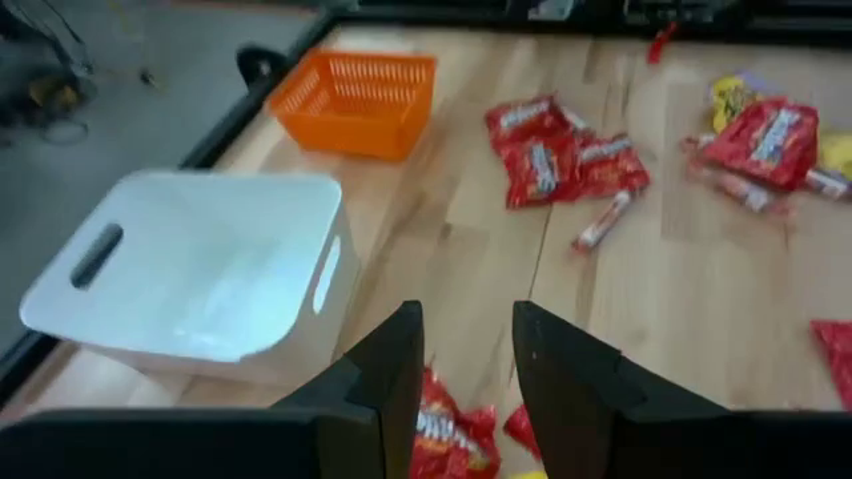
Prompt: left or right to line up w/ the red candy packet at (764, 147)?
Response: right

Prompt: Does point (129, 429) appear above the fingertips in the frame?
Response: no

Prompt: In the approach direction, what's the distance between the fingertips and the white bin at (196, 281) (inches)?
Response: 9.3 inches

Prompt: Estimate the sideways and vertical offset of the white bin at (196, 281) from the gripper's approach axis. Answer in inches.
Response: left: 8.3 inches, down: 4.0 inches

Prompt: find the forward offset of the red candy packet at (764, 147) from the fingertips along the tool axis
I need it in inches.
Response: 10.7 inches

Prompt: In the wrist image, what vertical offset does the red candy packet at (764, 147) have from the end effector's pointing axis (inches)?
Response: up: 0.3 inches

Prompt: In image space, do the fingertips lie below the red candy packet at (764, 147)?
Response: yes

